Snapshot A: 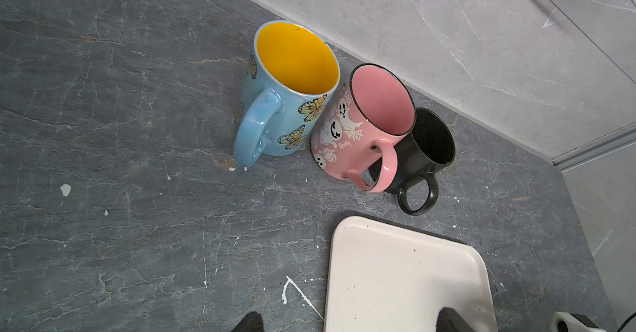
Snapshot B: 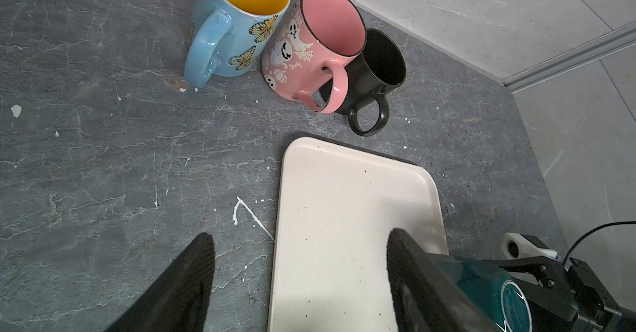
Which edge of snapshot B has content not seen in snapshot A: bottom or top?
bottom

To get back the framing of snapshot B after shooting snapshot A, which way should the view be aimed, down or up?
down

